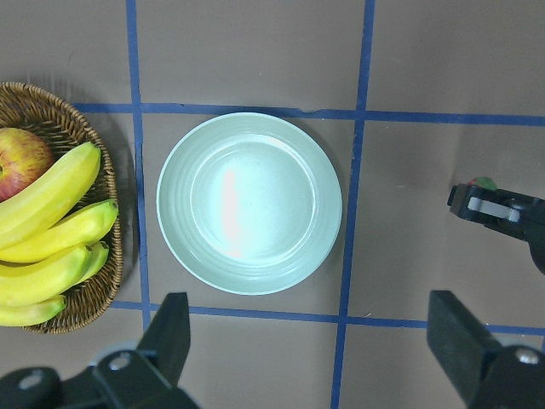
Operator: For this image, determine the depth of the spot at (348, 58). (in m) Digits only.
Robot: 0.402
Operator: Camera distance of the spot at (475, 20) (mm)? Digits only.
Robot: 386
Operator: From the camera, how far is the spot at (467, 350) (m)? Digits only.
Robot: 0.114
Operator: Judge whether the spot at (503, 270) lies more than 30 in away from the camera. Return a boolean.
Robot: false
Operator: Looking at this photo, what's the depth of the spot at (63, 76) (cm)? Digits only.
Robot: 42.7
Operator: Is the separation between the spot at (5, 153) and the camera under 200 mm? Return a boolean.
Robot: false
